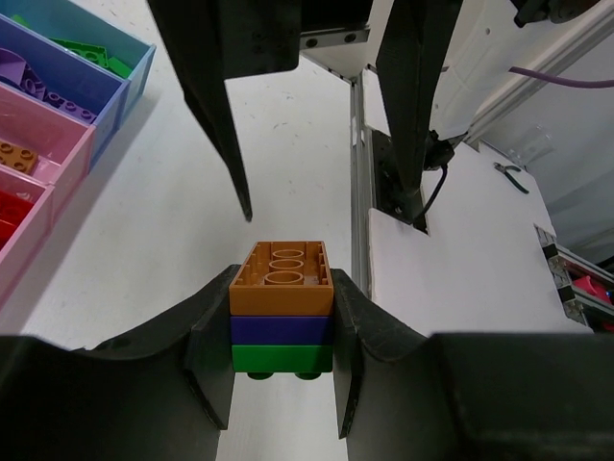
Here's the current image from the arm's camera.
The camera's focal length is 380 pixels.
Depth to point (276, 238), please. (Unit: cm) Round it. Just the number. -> 48
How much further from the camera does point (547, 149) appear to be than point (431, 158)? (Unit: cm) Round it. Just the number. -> 44
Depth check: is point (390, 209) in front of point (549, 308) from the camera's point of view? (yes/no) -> Yes.
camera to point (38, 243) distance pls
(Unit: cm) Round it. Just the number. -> 32
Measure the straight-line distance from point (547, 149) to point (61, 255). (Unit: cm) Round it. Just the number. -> 113
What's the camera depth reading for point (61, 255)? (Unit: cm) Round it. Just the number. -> 34
